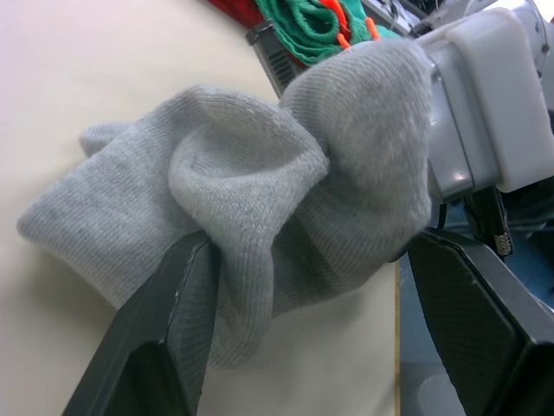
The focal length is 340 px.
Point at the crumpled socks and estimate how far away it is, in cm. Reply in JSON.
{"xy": [251, 208], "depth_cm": 7.8}
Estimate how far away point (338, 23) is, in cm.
29.6
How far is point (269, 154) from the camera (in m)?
0.088
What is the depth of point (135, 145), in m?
0.106
